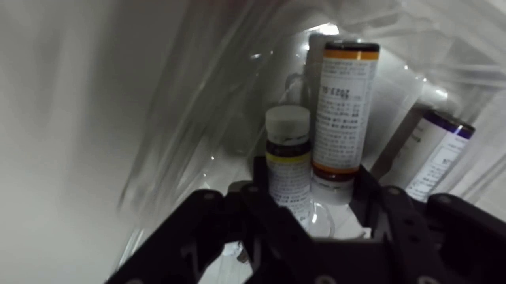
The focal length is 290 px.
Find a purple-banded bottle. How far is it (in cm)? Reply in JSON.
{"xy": [437, 154], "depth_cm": 15.2}
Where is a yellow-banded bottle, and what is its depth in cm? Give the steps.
Location: (289, 171)
Edges: (267, 167), (310, 167)
Size in the image = 310 - 267 = 43 px
Physical size ~ 2.2 cm
Distance = focal length * physical size / size in the image = 290 * 2.2 / 43 = 14.8 cm
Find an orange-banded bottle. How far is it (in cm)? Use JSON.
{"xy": [343, 110], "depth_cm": 13.2}
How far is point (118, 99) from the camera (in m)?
0.161
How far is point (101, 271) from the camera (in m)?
0.213
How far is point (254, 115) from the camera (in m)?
0.165
